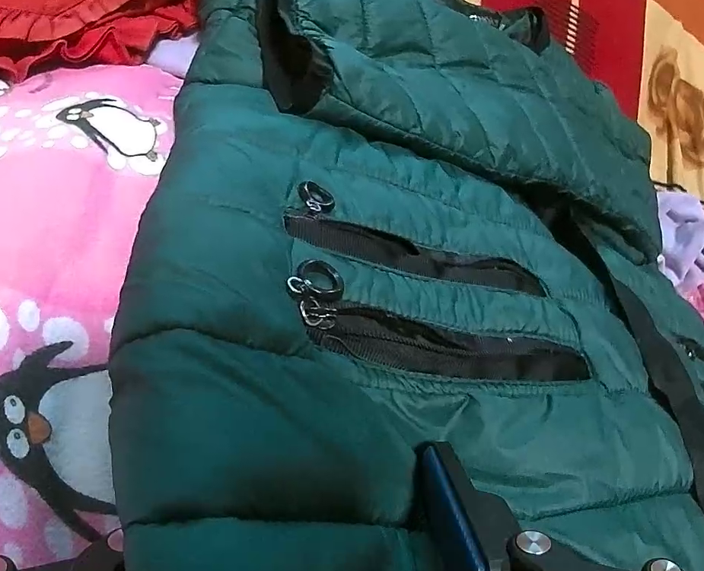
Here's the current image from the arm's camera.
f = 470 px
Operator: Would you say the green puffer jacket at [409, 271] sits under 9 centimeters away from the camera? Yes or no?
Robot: no
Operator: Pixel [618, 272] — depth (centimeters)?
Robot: Pixel [618, 272] sits about 27.5 centimeters away.
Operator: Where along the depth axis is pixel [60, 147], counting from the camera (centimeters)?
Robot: Estimated at 15.1 centimeters.
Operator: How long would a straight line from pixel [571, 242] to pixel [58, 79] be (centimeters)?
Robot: Best guess: 30.6 centimeters.
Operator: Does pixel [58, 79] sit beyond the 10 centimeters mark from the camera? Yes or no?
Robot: yes
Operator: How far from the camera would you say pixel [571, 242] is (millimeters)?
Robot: The camera is 245 millimeters from pixel [571, 242].
